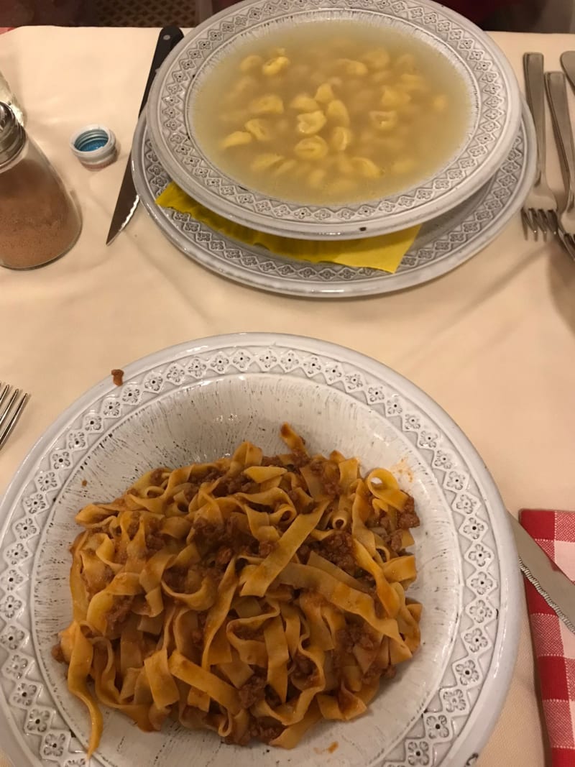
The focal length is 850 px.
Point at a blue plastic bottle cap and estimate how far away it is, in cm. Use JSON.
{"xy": [94, 147], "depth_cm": 59.7}
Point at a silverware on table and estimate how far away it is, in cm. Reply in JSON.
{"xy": [127, 180], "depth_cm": 57.3}
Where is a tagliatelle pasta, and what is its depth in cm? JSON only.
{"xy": [241, 596], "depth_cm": 40.4}
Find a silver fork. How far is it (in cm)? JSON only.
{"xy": [540, 191], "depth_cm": 54.2}
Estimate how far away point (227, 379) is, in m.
0.44
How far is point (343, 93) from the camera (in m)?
0.59
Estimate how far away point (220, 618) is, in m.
0.40
